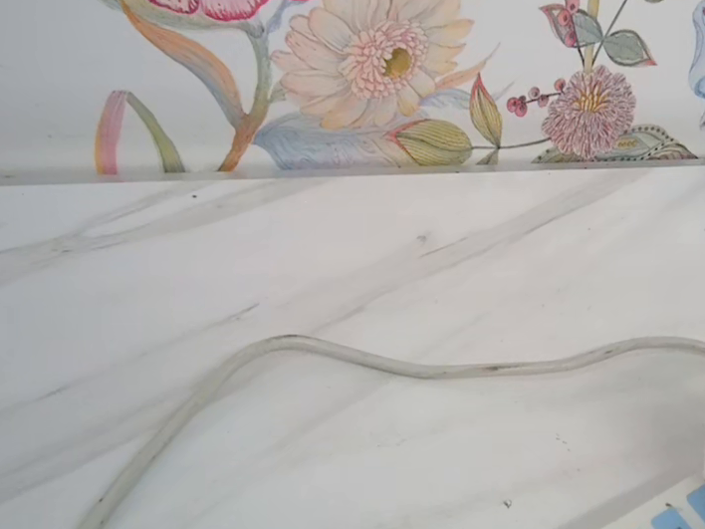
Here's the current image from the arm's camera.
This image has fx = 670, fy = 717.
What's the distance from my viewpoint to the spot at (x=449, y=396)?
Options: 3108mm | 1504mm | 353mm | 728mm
353mm
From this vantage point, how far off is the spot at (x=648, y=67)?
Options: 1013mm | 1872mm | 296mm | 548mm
548mm
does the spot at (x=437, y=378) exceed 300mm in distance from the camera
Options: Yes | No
Yes
